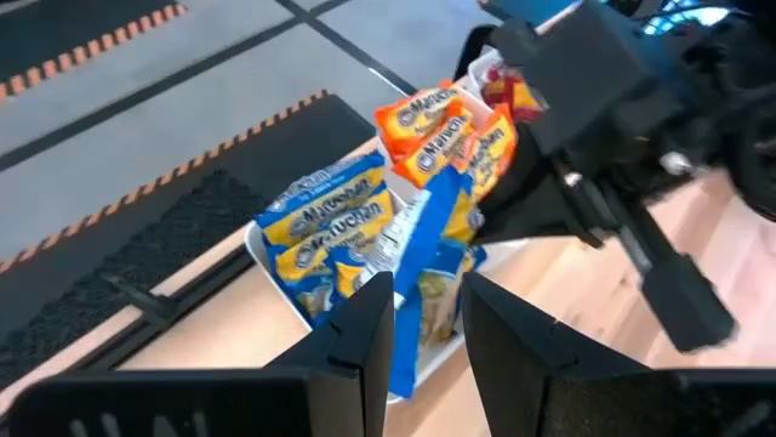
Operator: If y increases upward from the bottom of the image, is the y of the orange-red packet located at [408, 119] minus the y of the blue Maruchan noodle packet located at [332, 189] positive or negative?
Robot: Positive.
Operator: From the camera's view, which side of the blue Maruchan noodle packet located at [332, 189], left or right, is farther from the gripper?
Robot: Left.
